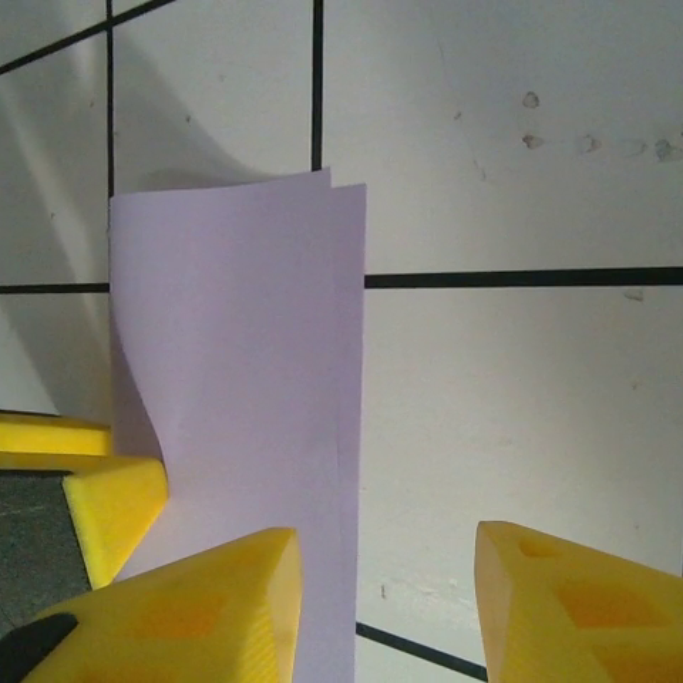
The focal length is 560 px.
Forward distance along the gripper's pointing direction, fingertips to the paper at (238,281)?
Roughly 4.1 inches.
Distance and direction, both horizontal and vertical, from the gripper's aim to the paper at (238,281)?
1.8 inches left and 0.4 inches up, roughly.
